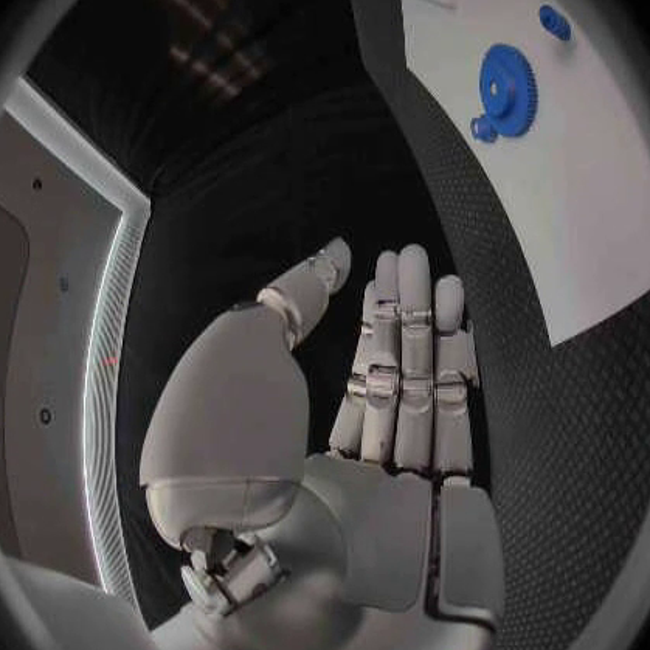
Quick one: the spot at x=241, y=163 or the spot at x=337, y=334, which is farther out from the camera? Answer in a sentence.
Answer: Measured from the camera, the farther of the spot at x=337, y=334 and the spot at x=241, y=163 is the spot at x=241, y=163.
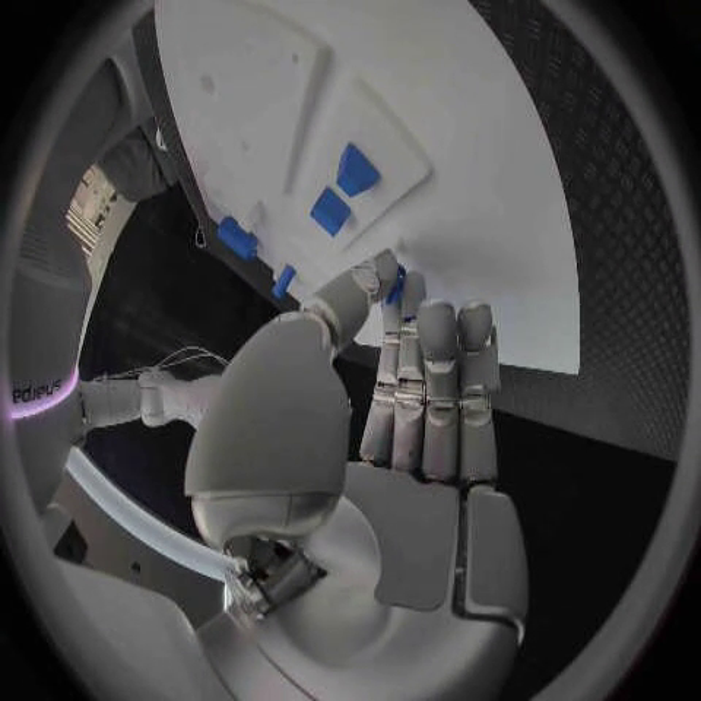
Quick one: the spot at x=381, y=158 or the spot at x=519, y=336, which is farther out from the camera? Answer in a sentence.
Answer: Measured from the camera, the farther of the spot at x=519, y=336 and the spot at x=381, y=158 is the spot at x=519, y=336.
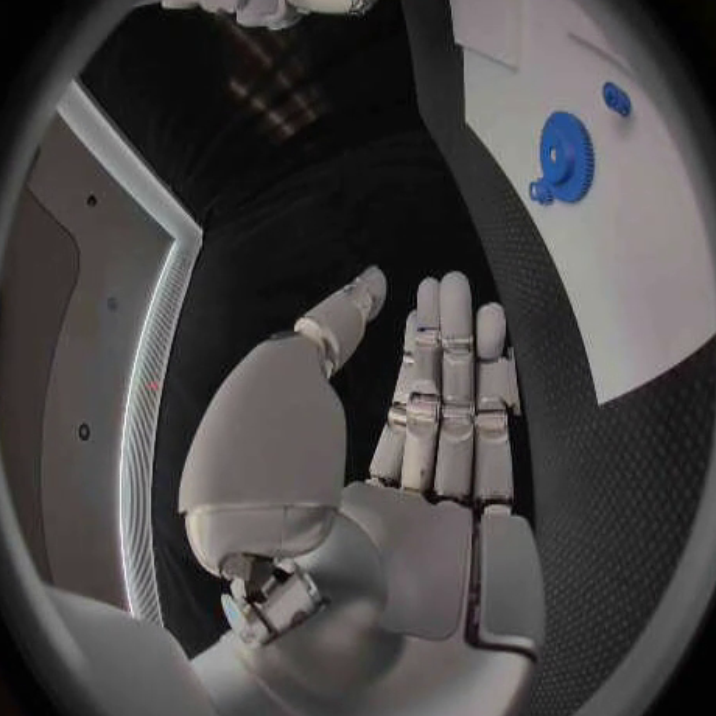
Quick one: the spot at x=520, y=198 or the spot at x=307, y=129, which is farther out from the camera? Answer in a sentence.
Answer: Measured from the camera, the farther of the spot at x=307, y=129 and the spot at x=520, y=198 is the spot at x=307, y=129.
